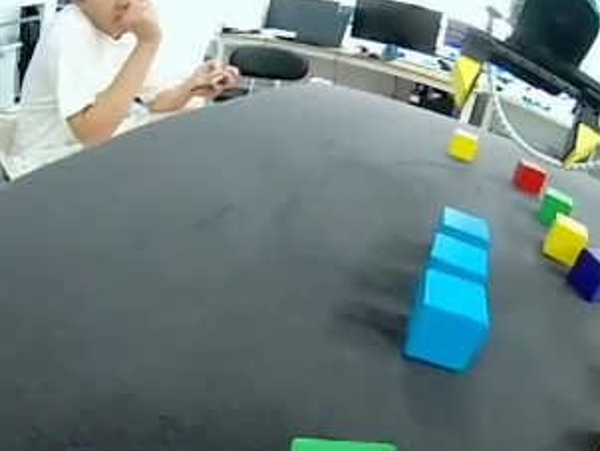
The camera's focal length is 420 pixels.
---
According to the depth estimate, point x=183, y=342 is 16.7 centimetres from the camera.
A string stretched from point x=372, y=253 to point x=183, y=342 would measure 13.3 centimetres.
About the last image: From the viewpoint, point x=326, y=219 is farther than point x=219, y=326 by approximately 10.8 centimetres.
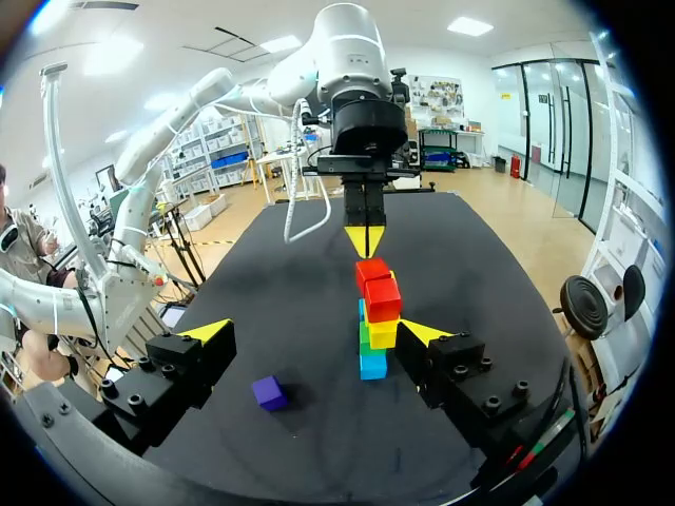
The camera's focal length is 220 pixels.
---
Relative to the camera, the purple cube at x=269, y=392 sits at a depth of 20.2 centimetres.
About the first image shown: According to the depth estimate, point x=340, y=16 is 285.4 centimetres from the camera.
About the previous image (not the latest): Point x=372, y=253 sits 25.6 centimetres from the camera.
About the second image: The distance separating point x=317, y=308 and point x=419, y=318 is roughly 15.8 centimetres.
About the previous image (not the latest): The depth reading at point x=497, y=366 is 18.2 centimetres.
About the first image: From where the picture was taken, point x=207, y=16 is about 258.1 centimetres away.
